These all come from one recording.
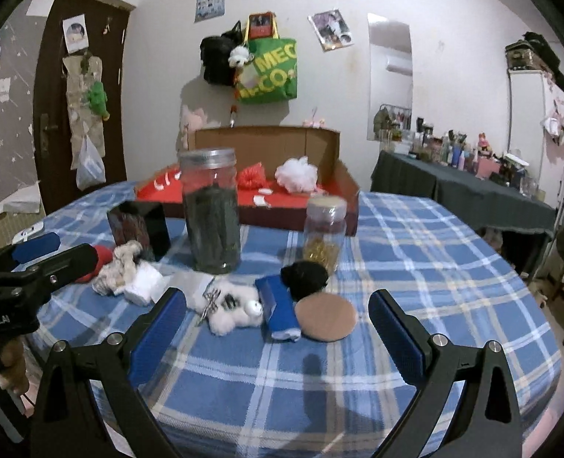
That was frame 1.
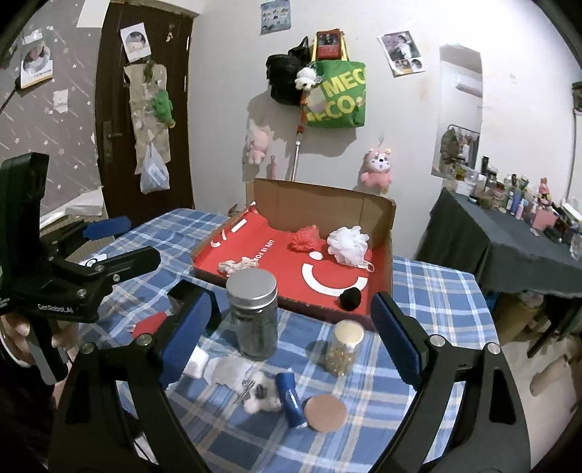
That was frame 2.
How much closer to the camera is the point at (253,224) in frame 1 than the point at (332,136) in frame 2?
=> 91.5 cm.
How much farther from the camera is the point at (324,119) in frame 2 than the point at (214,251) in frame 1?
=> 83.0 cm.
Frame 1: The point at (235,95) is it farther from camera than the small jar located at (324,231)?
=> Yes.
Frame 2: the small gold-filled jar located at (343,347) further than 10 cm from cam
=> Yes.
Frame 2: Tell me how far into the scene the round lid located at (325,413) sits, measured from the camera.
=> Roughly 19.9 cm.
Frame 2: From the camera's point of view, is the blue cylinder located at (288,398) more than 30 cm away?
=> No.
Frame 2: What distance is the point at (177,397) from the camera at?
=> Roughly 20.4 cm.
